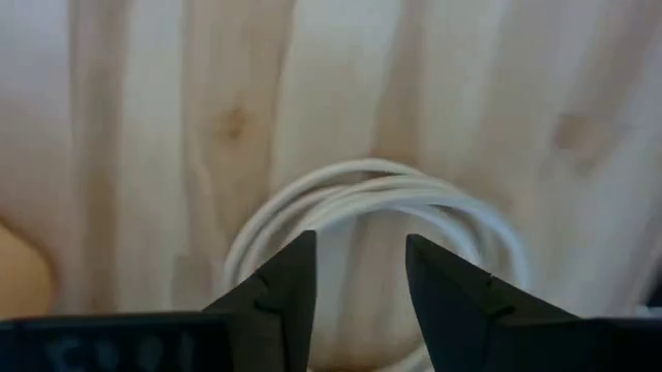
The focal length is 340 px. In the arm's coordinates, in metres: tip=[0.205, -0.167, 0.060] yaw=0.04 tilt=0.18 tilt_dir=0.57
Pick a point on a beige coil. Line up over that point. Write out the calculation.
Beige coil: at (383, 221)
Going straight down, the gripper lands at: (339, 204)
Gap right in the image ≈ 0.025 m
Gap up in the image ≈ -0.013 m
Image right, in the arm's axes = (cos(yaw), sin(yaw)) = (cos(0.04), sin(0.04)) = (0.999, 0.040)
Image up, in the arm's axes = (-sin(yaw), cos(yaw)) = (-0.040, 0.999)
Move = gap right * image right + gap up * image up = 0.025 * (0.999, 0.040) + (-0.013) * (-0.040, 0.999) = (0.025, -0.012) m
Goal = tip + move = (0.205, -0.167) + (0.025, -0.012) = (0.230, -0.179) m
Length of the move = sqrt(0.025^2 + (-0.012)^2) = 0.028 m
Lined up before the move (within 0.02 m)? 0.028 >= 0.02, so no
